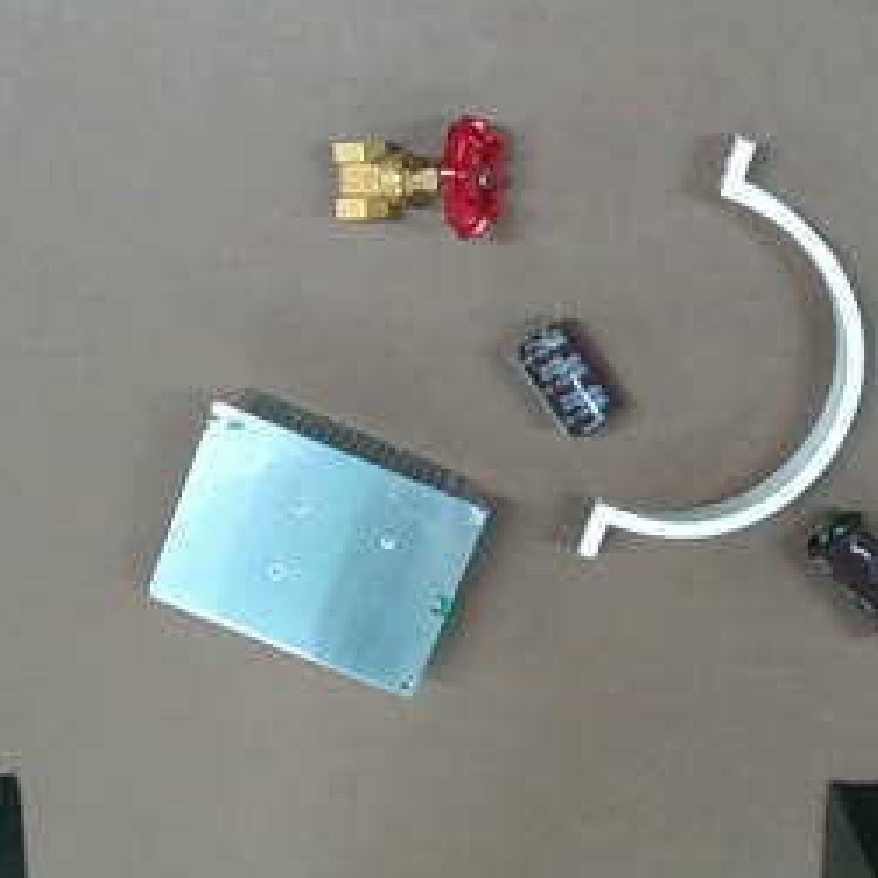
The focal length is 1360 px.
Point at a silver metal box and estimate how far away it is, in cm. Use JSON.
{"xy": [323, 540], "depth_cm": 60.4}
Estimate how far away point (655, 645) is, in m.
0.64
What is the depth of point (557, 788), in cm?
66.1
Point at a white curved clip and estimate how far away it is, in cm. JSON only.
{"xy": [851, 348], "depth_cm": 58.9}
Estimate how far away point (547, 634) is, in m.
0.65
